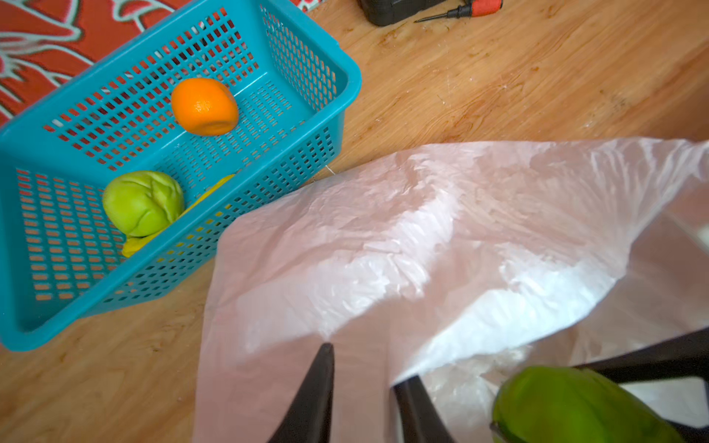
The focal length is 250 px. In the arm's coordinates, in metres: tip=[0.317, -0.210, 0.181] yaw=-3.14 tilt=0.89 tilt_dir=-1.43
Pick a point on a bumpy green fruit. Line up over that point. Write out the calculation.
Bumpy green fruit: pixel (144, 199)
Where the gripper would land: (386, 339)
Error right in the image ≈ -0.255 m
Error up in the image ≈ 0.132 m
Image right, in the arm's axes = (cos(yaw), sin(yaw)) = (cos(-3.14), sin(-3.14)) = (-1.000, -0.002)
Image up, in the arm's axes = (-sin(yaw), cos(yaw)) = (0.002, -1.000)
Move = error right × image right + error up × image up = -0.255 × (-1.000, -0.002) + 0.132 × (0.002, -1.000) = (0.255, -0.131) m
Goal = tip + move = (0.317, -0.210) + (0.255, -0.131) = (0.572, -0.341) m
Length of the move = √(0.255² + (-0.131)²) = 0.287 m
Lined up before moving (within 0.02 m)? 0.287 ≥ 0.02, so no
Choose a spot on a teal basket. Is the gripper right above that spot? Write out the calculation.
Teal basket: pixel (102, 130)
Where the gripper would land: (386, 339)
Error right in the image ≈ -0.353 m
Error up in the image ≈ 0.233 m
Image right, in the arm's axes = (cos(yaw), sin(yaw)) = (cos(-3.14), sin(-3.14)) = (-1.000, -0.002)
Image up, in the arm's axes = (-sin(yaw), cos(yaw)) = (0.002, -1.000)
Move = error right × image right + error up × image up = -0.353 × (-1.000, -0.002) + 0.233 × (0.002, -1.000) = (0.353, -0.232) m
Goal = tip + move = (0.317, -0.210) + (0.353, -0.232) = (0.670, -0.442) m
Length of the move = √(0.353² + (-0.232)²) = 0.422 m
Lined up (within 0.02 m)? 0.422 ≥ 0.02, so no
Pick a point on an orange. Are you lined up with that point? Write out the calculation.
Orange: pixel (205, 109)
Where the gripper would land: (386, 339)
Error right in the image ≈ -0.206 m
Error up in the image ≈ 0.240 m
Image right, in the arm's axes = (cos(yaw), sin(yaw)) = (cos(-3.14), sin(-3.14)) = (-1.000, -0.002)
Image up, in the arm's axes = (-sin(yaw), cos(yaw)) = (0.002, -1.000)
Move = error right × image right + error up × image up = -0.206 × (-1.000, -0.002) + 0.240 × (0.002, -1.000) = (0.206, -0.240) m
Goal = tip + move = (0.317, -0.210) + (0.206, -0.240) = (0.523, -0.450) m
Length of the move = √(0.206² + (-0.240)²) = 0.316 m
Lined up (within 0.02 m)? 0.316 ≥ 0.02, so no
